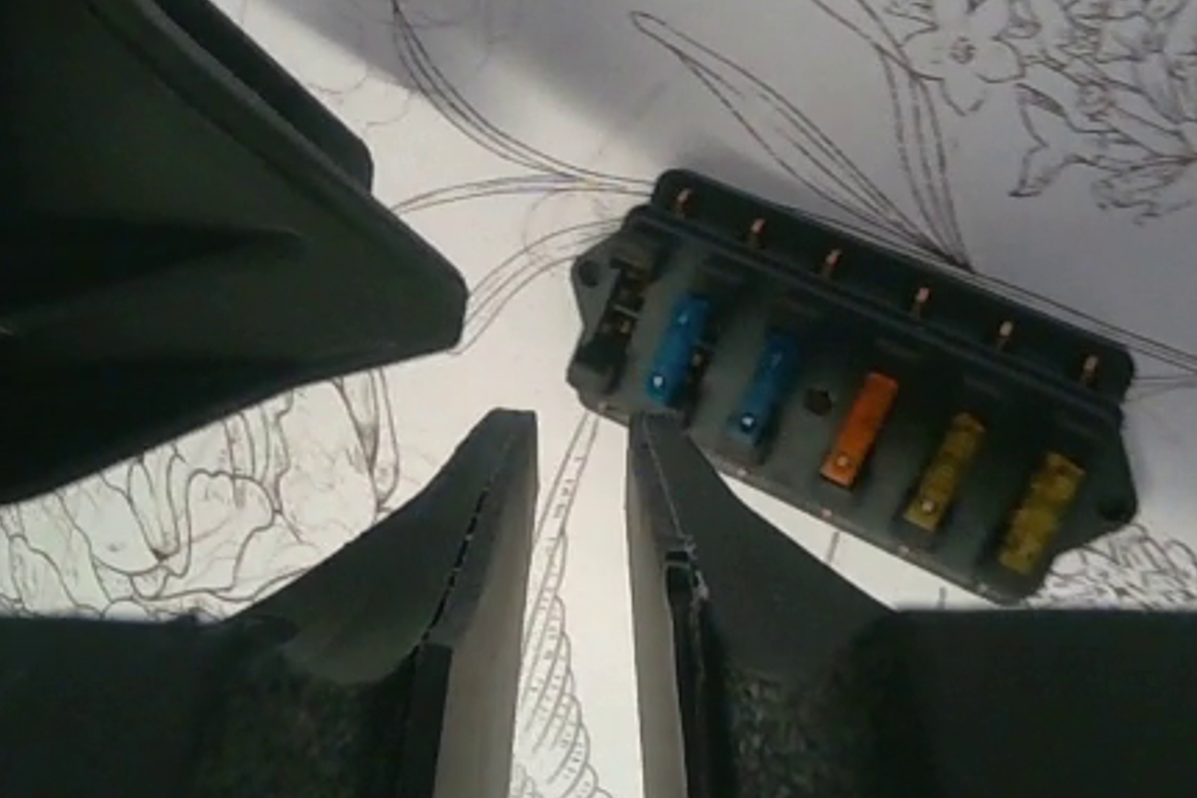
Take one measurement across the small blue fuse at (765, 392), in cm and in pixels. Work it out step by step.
Physical span ~ 2.1 cm
Edges: (741, 445), (791, 336)
Span in pixels = sqrt((791 - 741)**2 + (445 - 336)**2) = 120 px
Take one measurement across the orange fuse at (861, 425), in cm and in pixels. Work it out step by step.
Physical span ~ 1.9 cm
Edges: (834, 480), (885, 378)
Span in pixels = sqrt((885 - 834)**2 + (480 - 378)**2) = 114 px
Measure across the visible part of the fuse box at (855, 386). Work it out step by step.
Physical span ~ 5.0 cm
Edges: (800, 505), (915, 258)
Span in pixels = sqrt((915 - 800)**2 + (505 - 258)**2) = 272 px
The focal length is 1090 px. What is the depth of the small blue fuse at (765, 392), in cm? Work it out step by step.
Depth = focal length * physical span / span in pixels = 1090 * 2.1 / 120 = 19.1 cm
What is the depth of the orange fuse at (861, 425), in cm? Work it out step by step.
Depth = focal length * physical span / span in pixels = 1090 * 1.9 / 114 = 18.2 cm
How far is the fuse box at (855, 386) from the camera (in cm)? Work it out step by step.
Depth = focal length * physical span / span in pixels = 1090 * 5.0 / 272 = 20.0 cm
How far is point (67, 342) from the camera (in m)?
0.137
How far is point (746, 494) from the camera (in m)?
0.217
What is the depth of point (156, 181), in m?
0.133
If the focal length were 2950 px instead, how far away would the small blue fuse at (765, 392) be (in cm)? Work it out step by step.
Depth = focal length * physical span / span in pixels = 2950 * 2.1 / 120 = 51.6 cm
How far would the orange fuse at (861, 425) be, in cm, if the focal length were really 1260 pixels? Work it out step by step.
Depth = focal length * physical span / span in pixels = 1260 * 1.9 / 114 = 21.0 cm
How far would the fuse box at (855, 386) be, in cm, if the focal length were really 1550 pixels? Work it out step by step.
Depth = focal length * physical span / span in pixels = 1550 * 5.0 / 272 = 28.5 cm
